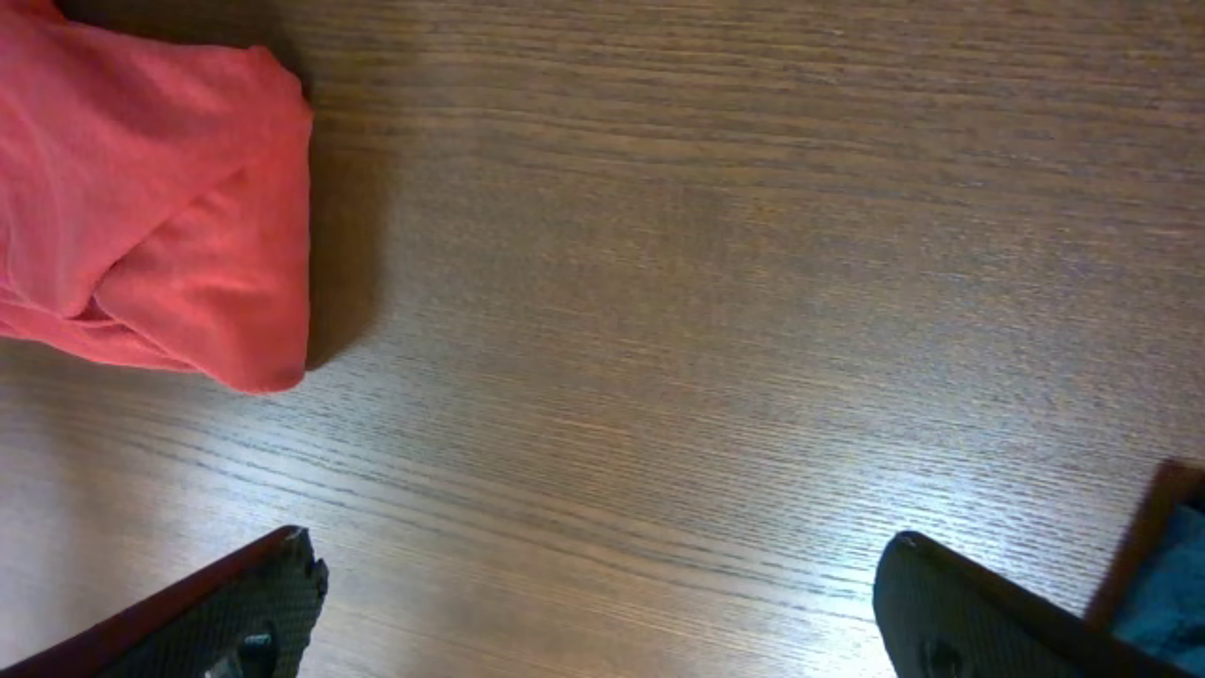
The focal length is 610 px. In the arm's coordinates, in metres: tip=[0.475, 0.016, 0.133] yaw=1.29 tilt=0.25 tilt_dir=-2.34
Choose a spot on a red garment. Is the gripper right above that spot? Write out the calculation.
Red garment: pixel (157, 130)
Spot straight below the gripper: (682, 317)
Gap right in the image ≈ -0.164 m
Gap up in the image ≈ 0.065 m
Image right, in the arm's axes = (cos(yaw), sin(yaw)) = (cos(1.29), sin(1.29)) = (0.277, 0.961)
Image up, in the arm's axes = (-sin(yaw), cos(yaw)) = (-0.961, 0.277)
Move = gap right · image right + gap up · image up = -0.164 · (0.277, 0.961) + 0.065 · (-0.961, 0.277) = (-0.108, -0.140) m
New position = tip + move = (0.475, 0.016) + (-0.108, -0.140) = (0.367, -0.124) m
Distance to move = √((-0.108)² + (-0.140)²) = 0.177 m
Lined up (within 0.02 m)? 0.177 ≥ 0.02, so no
